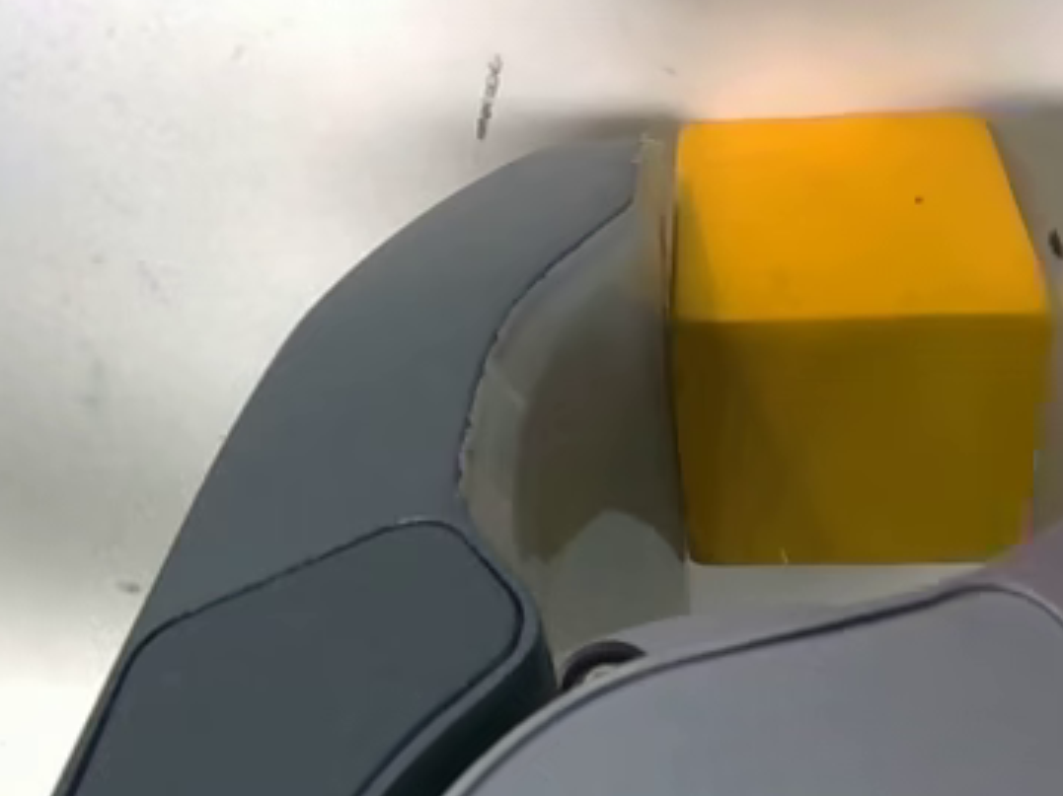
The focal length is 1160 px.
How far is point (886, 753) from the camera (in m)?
0.056
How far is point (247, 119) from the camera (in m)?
0.153
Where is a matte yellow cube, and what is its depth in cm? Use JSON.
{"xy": [863, 303], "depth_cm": 11.7}
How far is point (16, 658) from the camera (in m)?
0.235
